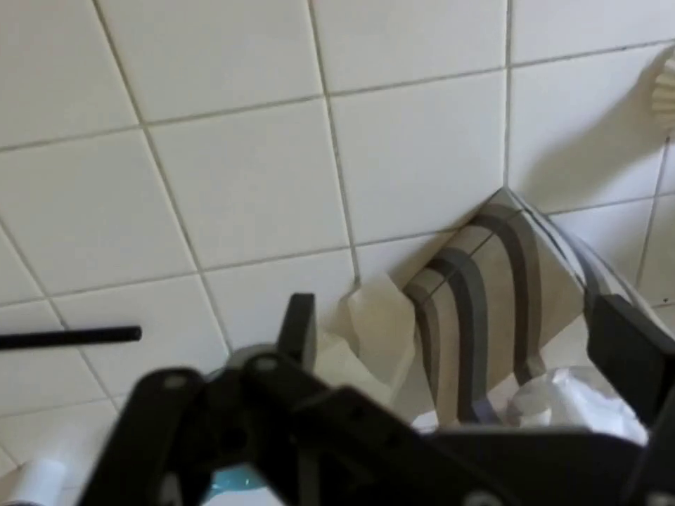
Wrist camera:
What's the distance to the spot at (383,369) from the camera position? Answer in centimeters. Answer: 36.3 centimeters
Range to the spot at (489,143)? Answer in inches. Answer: 13.0 inches
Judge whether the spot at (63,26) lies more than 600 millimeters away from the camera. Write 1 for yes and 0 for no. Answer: 0
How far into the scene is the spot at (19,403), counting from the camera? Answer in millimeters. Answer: 436 millimeters
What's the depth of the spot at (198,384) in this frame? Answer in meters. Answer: 0.108 meters
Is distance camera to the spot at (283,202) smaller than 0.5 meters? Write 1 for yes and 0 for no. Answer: 1
